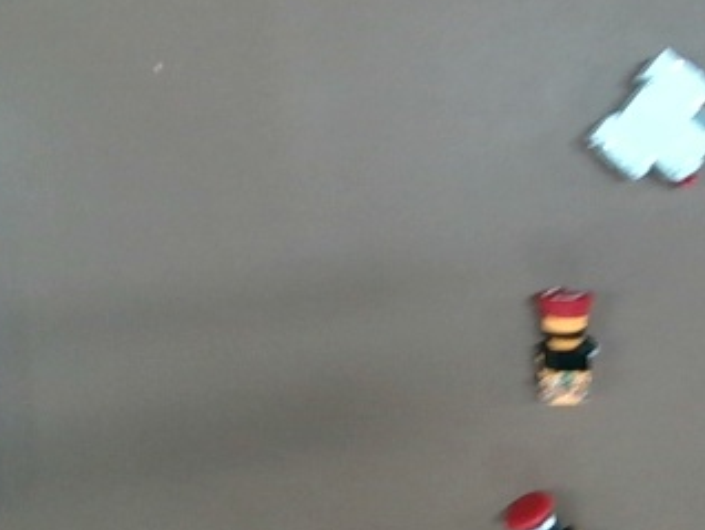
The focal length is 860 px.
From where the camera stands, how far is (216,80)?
614mm

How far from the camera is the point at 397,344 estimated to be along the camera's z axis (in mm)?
622

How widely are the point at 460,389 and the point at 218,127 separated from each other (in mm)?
255

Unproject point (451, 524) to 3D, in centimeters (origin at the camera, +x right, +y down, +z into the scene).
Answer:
(7.4, 19.3, 63.5)

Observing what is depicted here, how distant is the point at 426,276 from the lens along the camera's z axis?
61.4cm

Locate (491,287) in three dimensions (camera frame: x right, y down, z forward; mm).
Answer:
(100, 16, 610)

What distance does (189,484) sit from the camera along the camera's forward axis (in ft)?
2.141

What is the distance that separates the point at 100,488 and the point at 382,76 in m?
0.370

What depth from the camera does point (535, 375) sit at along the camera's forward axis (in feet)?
2.016

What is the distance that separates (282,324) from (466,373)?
0.138m

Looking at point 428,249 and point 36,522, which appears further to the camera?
point 36,522

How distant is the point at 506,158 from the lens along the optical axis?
1.963ft

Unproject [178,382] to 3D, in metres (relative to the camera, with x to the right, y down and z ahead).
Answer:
(-0.126, 0.086, 0.644)

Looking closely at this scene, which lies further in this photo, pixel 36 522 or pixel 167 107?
pixel 36 522

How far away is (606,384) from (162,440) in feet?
1.079

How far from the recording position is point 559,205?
598 mm

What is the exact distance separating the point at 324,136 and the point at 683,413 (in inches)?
12.91

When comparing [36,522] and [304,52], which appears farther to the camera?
[36,522]

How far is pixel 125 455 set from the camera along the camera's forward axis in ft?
2.150

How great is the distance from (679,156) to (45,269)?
1.490ft

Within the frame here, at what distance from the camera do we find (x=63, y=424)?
0.657 m
